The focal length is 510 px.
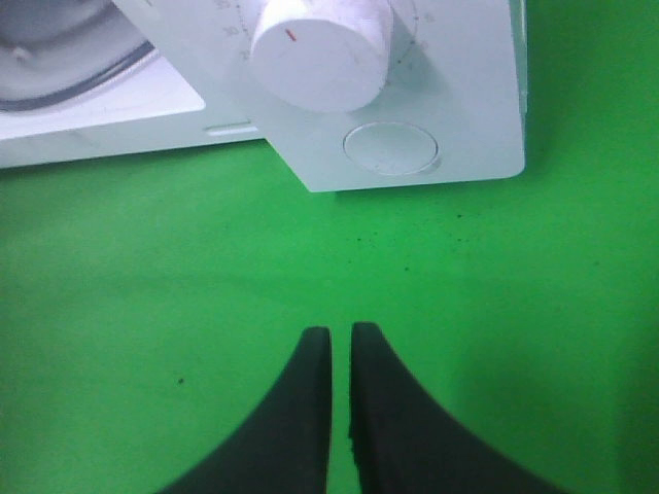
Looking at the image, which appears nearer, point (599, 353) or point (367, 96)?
point (367, 96)

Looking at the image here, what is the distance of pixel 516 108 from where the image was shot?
15.7 centimetres

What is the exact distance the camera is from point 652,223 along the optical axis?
0.20m

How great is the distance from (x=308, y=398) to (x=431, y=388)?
12.8 centimetres

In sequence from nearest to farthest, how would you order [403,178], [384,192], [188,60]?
[188,60], [403,178], [384,192]

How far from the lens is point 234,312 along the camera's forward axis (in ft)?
0.81

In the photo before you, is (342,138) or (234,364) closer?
(342,138)

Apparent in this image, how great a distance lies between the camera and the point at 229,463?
6.6cm

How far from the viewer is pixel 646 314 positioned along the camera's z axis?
0.608ft

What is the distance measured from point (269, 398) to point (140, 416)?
183 mm

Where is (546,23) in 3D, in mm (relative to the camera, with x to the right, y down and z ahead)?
(105, -100, 253)

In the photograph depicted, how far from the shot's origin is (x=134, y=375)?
0.25 m

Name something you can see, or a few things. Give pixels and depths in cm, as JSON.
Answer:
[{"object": "round door button", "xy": [390, 147], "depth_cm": 18.1}]

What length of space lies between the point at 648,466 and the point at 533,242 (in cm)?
8.6

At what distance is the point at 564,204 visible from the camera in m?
0.21

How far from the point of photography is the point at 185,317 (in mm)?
255

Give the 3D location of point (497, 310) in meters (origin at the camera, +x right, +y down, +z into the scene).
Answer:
(0.067, 0.032, 0.205)

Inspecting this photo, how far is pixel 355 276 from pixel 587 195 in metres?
0.10
